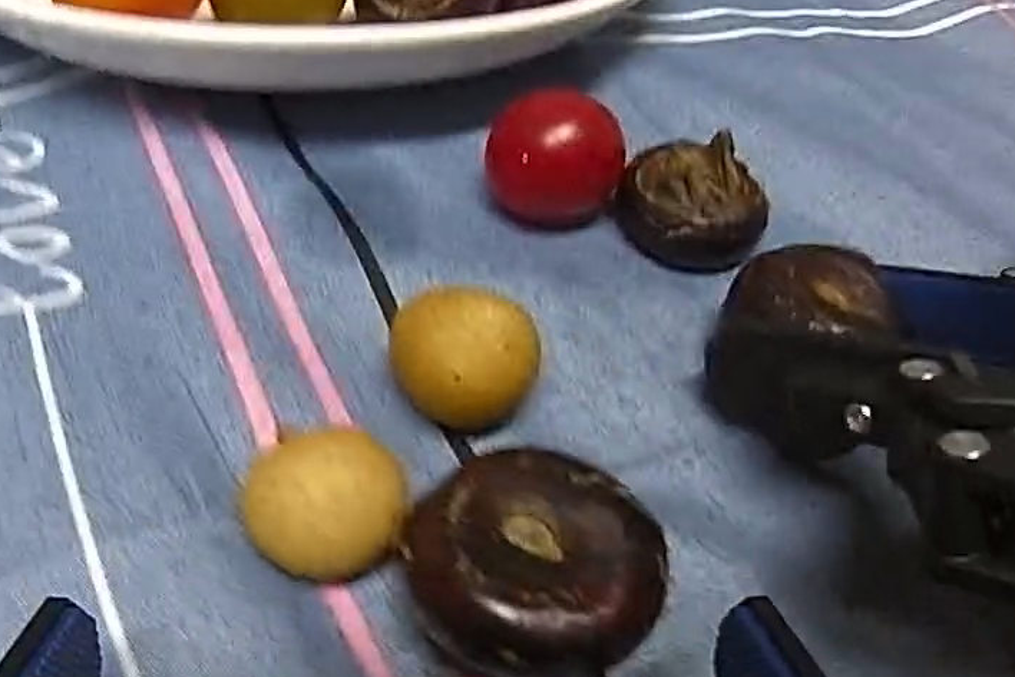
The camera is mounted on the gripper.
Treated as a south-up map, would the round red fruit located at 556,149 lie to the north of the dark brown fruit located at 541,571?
no
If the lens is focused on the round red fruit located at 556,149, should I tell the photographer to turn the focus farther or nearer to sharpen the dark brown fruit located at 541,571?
nearer
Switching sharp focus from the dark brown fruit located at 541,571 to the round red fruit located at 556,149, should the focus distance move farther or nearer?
farther
